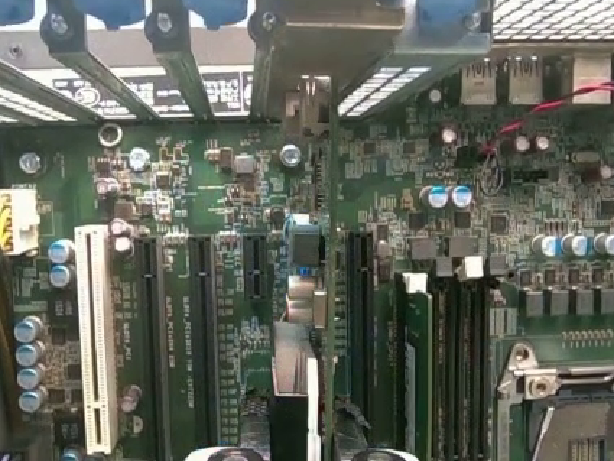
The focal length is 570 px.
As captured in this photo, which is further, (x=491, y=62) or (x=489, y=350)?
(x=489, y=350)

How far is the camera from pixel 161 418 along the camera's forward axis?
0.223m

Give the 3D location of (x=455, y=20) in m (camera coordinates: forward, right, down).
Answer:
(0.114, 0.029, -0.041)

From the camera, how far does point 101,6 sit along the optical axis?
0.100 meters

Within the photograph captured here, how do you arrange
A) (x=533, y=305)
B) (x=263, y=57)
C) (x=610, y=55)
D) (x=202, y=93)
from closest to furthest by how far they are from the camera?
(x=263, y=57)
(x=202, y=93)
(x=610, y=55)
(x=533, y=305)

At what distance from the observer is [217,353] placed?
0.737ft

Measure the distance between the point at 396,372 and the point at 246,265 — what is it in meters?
0.075

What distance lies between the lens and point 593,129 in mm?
234

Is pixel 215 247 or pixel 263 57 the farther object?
pixel 215 247

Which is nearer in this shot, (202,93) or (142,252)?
(202,93)

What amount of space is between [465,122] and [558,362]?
10.6cm

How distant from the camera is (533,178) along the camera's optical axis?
22.4 centimetres

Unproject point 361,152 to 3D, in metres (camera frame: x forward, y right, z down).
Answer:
(0.227, 0.021, -0.031)

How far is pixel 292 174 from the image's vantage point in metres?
0.225

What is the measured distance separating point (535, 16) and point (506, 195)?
0.275ft

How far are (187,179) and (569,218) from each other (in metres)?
0.155

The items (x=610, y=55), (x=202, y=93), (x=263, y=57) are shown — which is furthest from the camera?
(x=610, y=55)

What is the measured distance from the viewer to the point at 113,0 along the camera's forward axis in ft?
0.327

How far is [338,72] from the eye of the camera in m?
0.136

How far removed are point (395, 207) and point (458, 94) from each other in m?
0.049

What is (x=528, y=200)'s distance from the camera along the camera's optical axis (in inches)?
9.26

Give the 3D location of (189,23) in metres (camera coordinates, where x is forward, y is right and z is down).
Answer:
(0.110, -0.023, -0.040)

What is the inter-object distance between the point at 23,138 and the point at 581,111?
0.214 meters
